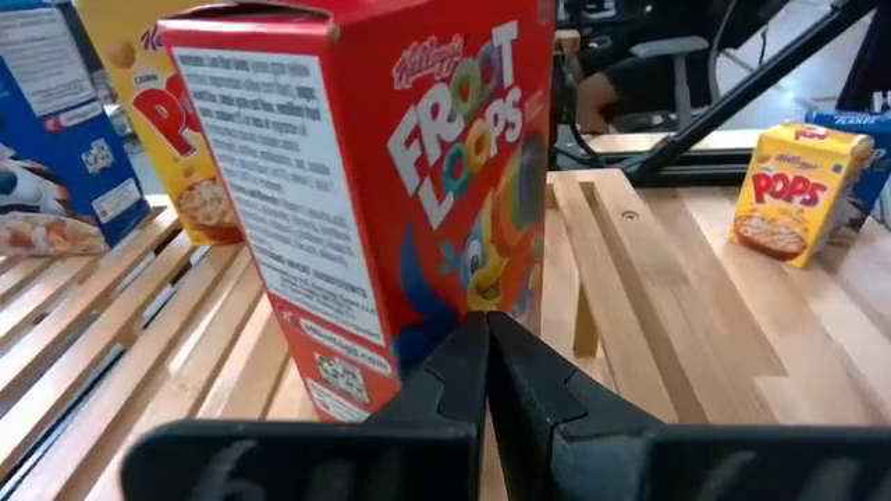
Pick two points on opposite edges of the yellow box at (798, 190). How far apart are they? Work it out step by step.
Physical size ≈ 12.6 cm
Edges: (773, 256), (822, 128)
Size in the image = √((822 - 773)² + (256 - 128)²) = 137 px
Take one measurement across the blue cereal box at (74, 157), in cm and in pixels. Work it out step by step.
Physical size ≈ 10.8 cm
Edges: (74, 42), (74, 252)
Size in the image = 252 - 42 = 210 px
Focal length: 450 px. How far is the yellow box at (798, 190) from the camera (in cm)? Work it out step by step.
Distance = focal length × physical size / size in the image = 450 × 12.6 / 137 = 41.4 cm
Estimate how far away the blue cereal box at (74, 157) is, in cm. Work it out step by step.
Distance = focal length × physical size / size in the image = 450 × 10.8 / 210 = 23.1 cm
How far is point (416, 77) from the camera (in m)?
0.08
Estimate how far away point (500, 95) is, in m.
0.10
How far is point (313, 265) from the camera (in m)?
0.10
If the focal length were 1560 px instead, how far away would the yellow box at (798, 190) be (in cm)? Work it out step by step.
Distance = focal length × physical size / size in the image = 1560 × 12.6 / 137 = 143.5 cm
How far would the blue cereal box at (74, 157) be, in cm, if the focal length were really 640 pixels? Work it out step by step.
Distance = focal length × physical size / size in the image = 640 × 10.8 / 210 = 32.9 cm
